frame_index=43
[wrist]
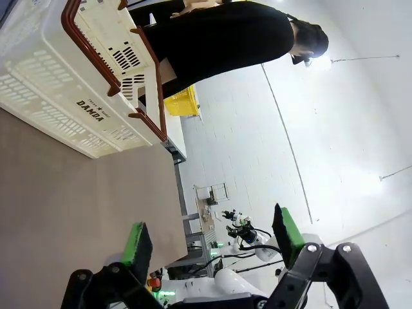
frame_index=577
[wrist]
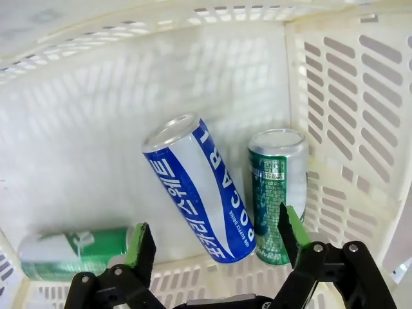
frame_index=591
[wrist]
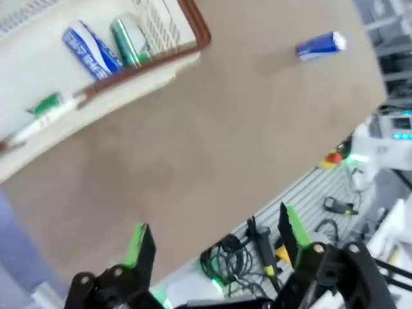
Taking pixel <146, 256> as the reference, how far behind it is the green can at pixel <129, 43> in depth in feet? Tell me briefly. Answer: Roughly 0.7 feet.
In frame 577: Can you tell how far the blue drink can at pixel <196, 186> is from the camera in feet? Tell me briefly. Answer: 0.5 feet, roughly.
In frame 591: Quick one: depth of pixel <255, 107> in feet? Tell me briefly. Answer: Somewhere near 1.6 feet.
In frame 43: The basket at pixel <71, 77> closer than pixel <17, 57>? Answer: no
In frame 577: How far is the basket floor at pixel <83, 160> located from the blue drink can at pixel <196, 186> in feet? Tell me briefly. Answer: They're about 0.4 feet apart.
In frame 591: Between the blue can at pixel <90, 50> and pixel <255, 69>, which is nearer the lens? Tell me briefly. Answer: That's the blue can at pixel <90, 50>.
